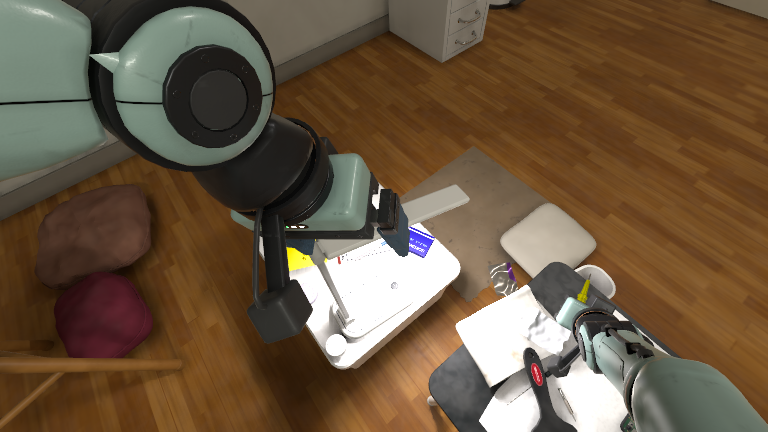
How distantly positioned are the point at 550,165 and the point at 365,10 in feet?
3.76

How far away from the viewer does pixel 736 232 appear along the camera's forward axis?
102.0 cm

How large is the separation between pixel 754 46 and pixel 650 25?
0.43 meters

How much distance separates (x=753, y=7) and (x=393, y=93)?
6.062 ft

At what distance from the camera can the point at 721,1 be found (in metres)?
1.69

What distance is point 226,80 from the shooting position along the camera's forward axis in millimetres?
120

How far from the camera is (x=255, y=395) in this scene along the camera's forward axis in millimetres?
853

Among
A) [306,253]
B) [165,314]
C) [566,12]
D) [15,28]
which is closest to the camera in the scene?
[15,28]

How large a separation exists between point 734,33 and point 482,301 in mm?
1887

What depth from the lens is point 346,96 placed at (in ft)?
4.85

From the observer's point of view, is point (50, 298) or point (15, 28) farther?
point (50, 298)

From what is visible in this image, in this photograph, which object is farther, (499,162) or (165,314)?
(499,162)

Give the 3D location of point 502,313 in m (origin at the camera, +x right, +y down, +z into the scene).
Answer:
(0.237, 0.195, 0.655)

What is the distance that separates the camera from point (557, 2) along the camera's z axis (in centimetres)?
180.8

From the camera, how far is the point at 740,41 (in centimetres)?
153.1

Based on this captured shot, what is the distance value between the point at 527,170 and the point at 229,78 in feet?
4.03

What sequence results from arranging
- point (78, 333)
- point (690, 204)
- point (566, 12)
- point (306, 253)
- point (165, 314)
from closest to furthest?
1. point (306, 253)
2. point (78, 333)
3. point (165, 314)
4. point (690, 204)
5. point (566, 12)

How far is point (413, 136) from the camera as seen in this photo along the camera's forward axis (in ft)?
4.33

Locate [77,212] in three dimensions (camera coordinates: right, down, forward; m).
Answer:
(-0.992, -0.011, 1.061)

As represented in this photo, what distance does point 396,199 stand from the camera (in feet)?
0.85

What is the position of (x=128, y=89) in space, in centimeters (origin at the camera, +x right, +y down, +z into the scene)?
(-8.0, -4.0, 10.3)

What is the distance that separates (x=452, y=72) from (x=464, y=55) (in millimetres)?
148
